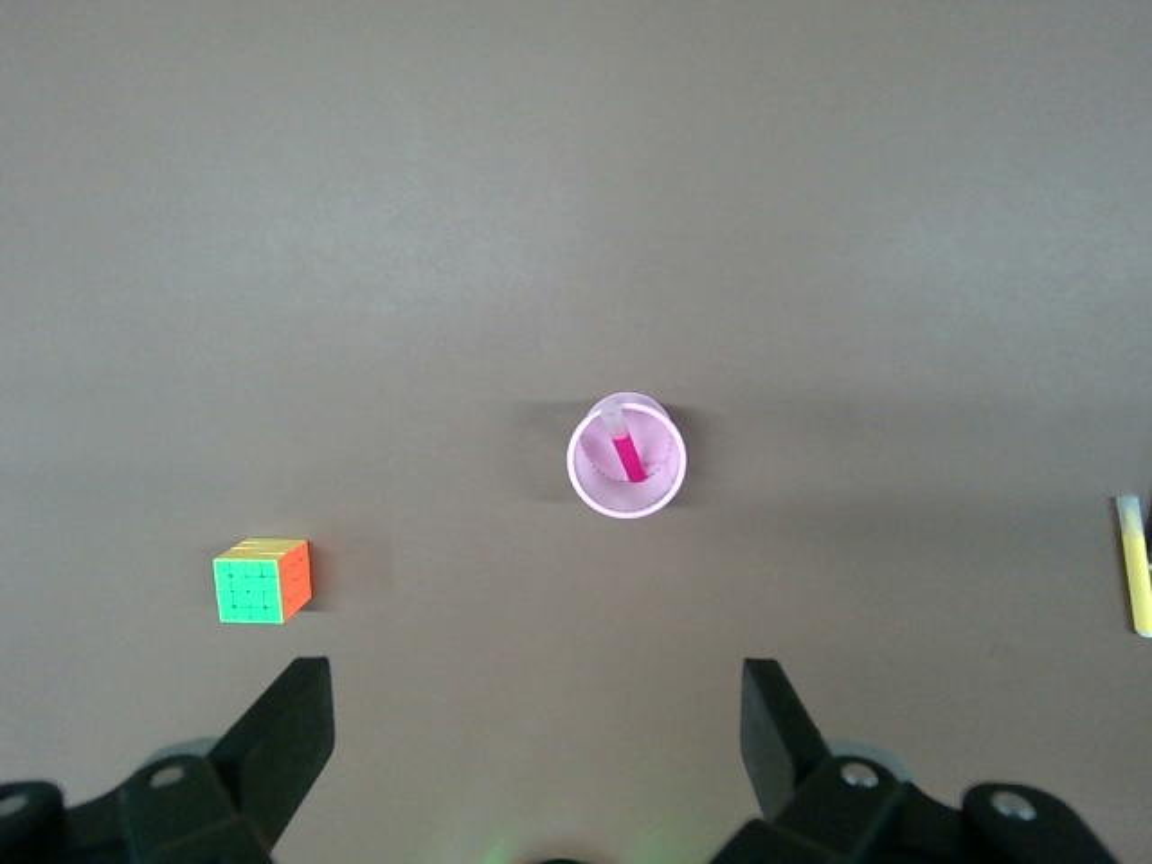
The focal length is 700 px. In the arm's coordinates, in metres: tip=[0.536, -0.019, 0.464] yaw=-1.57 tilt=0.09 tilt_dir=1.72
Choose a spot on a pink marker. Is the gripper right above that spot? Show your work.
Pink marker: at (614, 414)
Where the gripper would land: (617, 456)
Error right in the picture ≈ 0.002 m
Error up in the picture ≈ 0.044 m
Picture right, in the arm's axes = (cos(yaw), sin(yaw)) = (cos(-1.57), sin(-1.57)) = (0.001, -1.000)
Picture up, in the arm's axes = (-sin(yaw), cos(yaw)) = (1.000, 0.001)
Move = error right · picture right + error up · picture up = 0.002 · (0.001, -1.000) + 0.044 · (1.000, 0.001) = (0.044, -0.002) m
Goal = tip + move = (0.536, -0.019) + (0.044, -0.002) = (0.580, -0.021) m
Length of the move = √(0.044² + (-0.002)²) = 0.044 m
Lined up (within 0.02 m)? 0.044 ≥ 0.02, so no
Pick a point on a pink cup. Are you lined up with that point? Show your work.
Pink cup: at (602, 485)
Where the gripper would land: (617, 456)
Error right in the picture ≈ -0.012 m
Error up in the picture ≈ -0.020 m
Picture right, in the arm's axes = (cos(yaw), sin(yaw)) = (cos(-1.57), sin(-1.57)) = (0.001, -1.000)
Picture up, in the arm's axes = (-sin(yaw), cos(yaw)) = (1.000, 0.001)
Move = error right · picture right + error up · picture up = -0.012 · (0.001, -1.000) + (-0.020) · (1.000, 0.001) = (-0.020, 0.012) m
Goal = tip + move = (0.536, -0.019) + (-0.020, 0.012) = (0.516, -0.007) m
Length of the move = √((-0.020)² + 0.012²) = 0.023 m
Lined up (within 0.02 m)? 0.023 ≥ 0.02, so no
